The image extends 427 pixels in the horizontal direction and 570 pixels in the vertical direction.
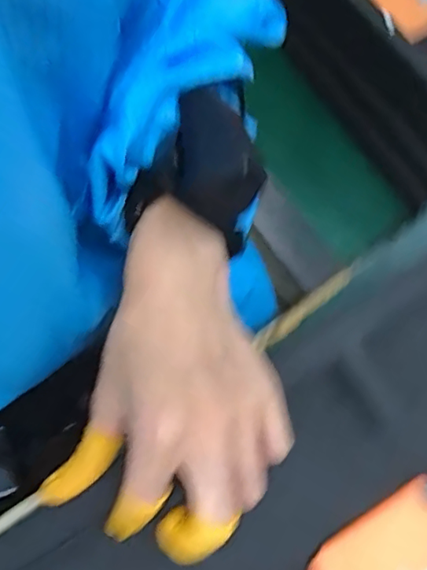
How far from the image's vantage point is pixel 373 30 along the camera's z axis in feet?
1.703

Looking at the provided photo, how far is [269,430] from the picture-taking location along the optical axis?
270 mm

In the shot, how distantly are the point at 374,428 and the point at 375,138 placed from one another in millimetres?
390

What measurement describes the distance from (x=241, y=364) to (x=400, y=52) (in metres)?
0.386

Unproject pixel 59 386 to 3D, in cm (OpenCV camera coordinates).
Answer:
(-10.5, 7.1, 39.8)

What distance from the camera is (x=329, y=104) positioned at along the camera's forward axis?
618mm

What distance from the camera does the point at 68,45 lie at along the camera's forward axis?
23.6 centimetres

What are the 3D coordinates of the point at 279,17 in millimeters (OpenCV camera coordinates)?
(46, -177, 362)

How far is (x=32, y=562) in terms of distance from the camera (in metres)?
0.294

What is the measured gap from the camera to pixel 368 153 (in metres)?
0.597

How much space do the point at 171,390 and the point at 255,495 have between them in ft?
0.223

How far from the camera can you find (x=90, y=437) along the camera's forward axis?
0.275 meters

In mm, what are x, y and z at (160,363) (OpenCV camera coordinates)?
(-22, 35, 251)

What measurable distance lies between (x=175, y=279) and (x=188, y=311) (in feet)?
0.057

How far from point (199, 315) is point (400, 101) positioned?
1.247ft

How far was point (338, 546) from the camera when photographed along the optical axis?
272mm

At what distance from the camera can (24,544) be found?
296 mm
